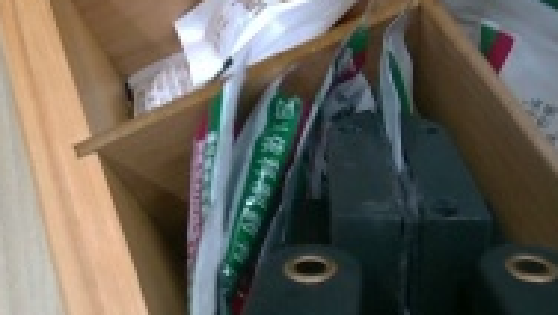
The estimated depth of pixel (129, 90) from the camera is 0.200 meters.
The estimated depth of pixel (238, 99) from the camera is 0.116 meters.
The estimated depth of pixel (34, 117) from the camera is 0.123 meters.
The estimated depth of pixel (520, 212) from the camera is 0.114 meters.
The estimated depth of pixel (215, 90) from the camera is 0.119 meters.
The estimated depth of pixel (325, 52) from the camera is 0.101 meters.
